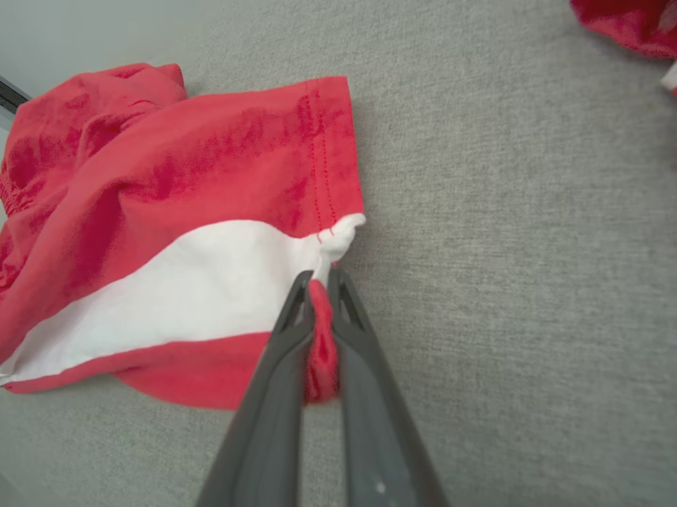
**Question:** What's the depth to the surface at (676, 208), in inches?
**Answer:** 4 inches.

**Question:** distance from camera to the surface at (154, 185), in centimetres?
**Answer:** 15 centimetres.

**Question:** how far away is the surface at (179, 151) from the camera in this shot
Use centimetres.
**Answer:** 15 centimetres.

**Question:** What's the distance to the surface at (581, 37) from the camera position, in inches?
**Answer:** 5 inches.

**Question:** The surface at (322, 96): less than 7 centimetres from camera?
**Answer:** No.

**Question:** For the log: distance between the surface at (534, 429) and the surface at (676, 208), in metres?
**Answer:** 0.07 metres.

